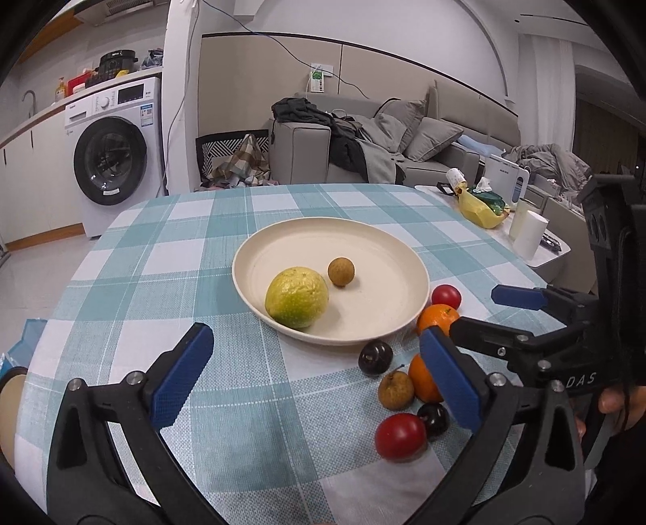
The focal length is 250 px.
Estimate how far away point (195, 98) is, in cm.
121.1
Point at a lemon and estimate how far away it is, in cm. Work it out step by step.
Location: (297, 297)
Opposite edges: (269, 284), (325, 310)
Apparent size = √((325 − 269)² + (310 − 284)²) = 62 px
Physical size ≈ 4.7 cm
Depth = focal length × physical size / apparent size = 250 × 4.7 / 62 = 19.0 cm
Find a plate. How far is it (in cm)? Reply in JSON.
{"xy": [388, 258], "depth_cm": 29.1}
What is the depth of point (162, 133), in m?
0.959
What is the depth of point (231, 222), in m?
0.360
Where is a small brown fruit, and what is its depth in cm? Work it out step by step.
Location: (341, 271)
Opposite edges: (331, 261), (351, 281)
Apparent size = √((351 − 331)² + (281 − 261)²) = 28 px
Physical size ≈ 2.8 cm
Depth = focal length × physical size / apparent size = 250 × 2.8 / 28 = 25.0 cm
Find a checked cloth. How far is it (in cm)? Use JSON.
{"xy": [170, 258], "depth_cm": 27.2}
